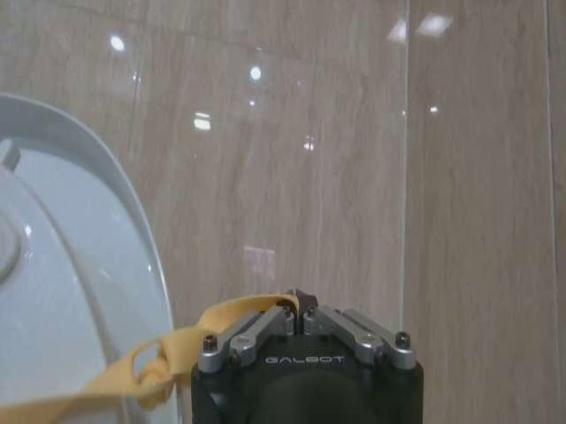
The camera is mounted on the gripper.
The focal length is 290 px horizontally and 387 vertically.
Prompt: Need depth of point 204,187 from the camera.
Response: 433 mm

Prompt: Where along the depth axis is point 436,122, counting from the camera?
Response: 466 mm

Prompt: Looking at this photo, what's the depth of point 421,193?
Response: 466 mm

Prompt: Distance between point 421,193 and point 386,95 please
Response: 139 mm

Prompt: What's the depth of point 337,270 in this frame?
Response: 431 mm

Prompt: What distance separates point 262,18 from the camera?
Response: 499 mm

